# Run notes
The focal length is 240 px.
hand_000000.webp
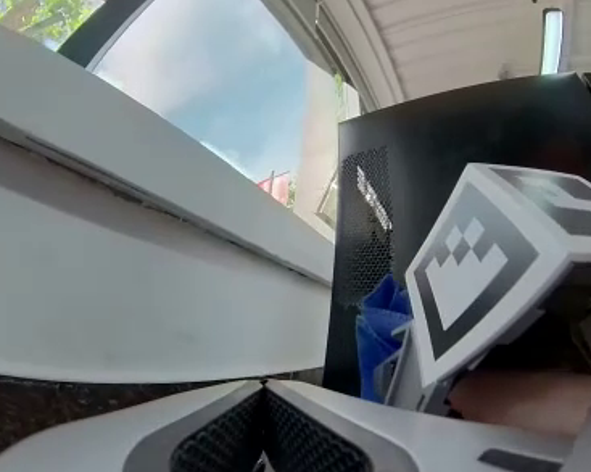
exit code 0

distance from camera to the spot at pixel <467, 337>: 2.7 inches.
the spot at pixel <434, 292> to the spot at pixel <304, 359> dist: 17.5 inches.
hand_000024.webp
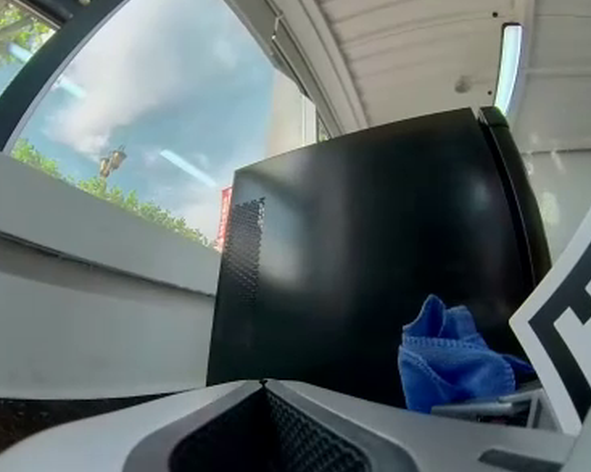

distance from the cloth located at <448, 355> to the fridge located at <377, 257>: 4.5 inches.
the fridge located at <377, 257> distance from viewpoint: 9.6 inches.
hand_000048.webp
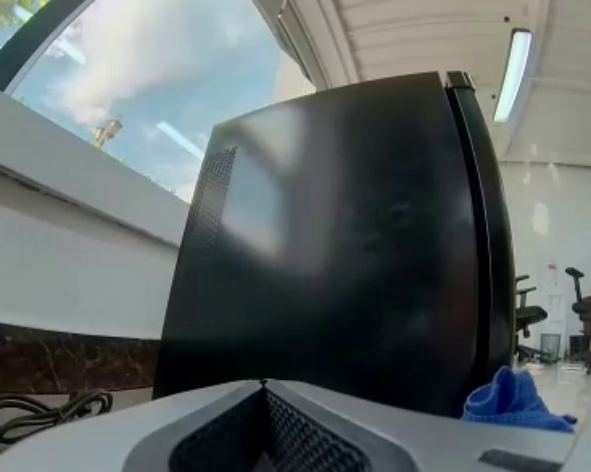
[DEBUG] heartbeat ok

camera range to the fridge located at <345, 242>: 9.3 inches.
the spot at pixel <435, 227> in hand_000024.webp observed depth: 9.0 inches.
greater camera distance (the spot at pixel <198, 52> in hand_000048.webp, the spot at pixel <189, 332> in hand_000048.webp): The spot at pixel <198, 52> in hand_000048.webp.
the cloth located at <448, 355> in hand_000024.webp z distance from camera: 6.0 inches.
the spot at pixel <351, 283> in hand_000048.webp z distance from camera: 8.7 inches.
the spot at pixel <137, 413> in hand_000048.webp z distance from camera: 2.3 inches.
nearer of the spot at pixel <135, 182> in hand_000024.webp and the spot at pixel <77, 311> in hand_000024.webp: The spot at pixel <77, 311> in hand_000024.webp.
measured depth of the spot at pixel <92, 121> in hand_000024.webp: 23.6 inches.
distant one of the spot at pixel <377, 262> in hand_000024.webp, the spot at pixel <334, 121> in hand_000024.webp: The spot at pixel <334, 121> in hand_000024.webp.
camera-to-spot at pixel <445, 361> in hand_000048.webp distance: 6.7 inches.
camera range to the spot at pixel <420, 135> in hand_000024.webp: 10.5 inches.
